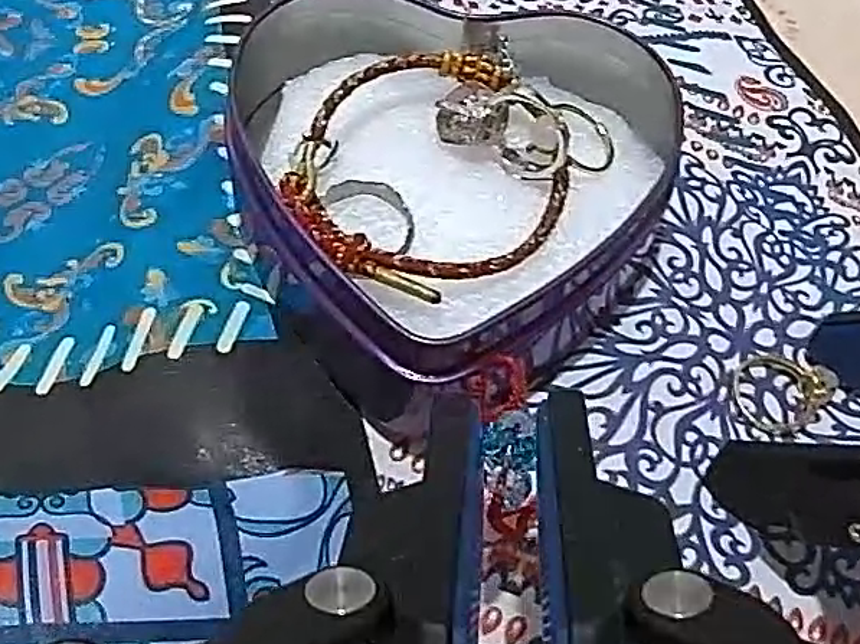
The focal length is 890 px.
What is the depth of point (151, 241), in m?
0.185
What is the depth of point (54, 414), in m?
0.153
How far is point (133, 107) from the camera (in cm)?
21.9
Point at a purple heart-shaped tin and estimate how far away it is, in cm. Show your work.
Position in the image: (283, 215)
Edges: (232, 160), (656, 225)
Size in the image = sqrt((656 - 232)^2 + (225 - 160)^2) = 429 px
Physical size ≈ 8.5 cm
Depth = focal length * physical size / size in the image = 890 * 8.5 / 429 = 17.6 cm
